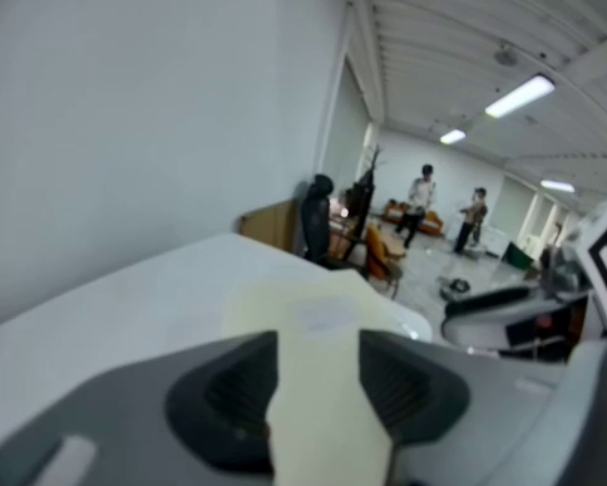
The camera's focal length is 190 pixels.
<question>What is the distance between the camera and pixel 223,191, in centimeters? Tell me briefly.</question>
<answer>Approximately 68 centimeters.</answer>
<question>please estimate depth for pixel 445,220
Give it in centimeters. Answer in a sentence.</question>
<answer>That's 421 centimeters.</answer>
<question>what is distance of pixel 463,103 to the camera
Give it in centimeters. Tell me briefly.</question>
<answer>Depth: 189 centimeters.</answer>
